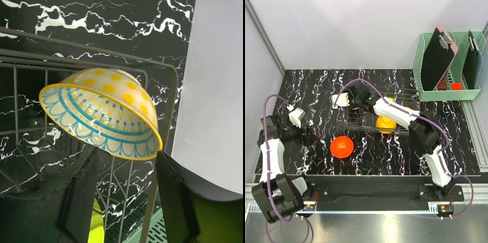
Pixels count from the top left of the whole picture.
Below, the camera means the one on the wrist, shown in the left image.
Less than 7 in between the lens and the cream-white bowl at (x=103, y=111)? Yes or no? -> No
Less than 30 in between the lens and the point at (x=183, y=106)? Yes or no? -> Yes
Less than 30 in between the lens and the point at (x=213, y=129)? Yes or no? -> Yes
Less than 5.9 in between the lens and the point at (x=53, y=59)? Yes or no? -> No
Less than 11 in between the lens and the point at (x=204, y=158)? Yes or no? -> No
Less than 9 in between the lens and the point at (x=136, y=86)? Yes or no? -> Yes
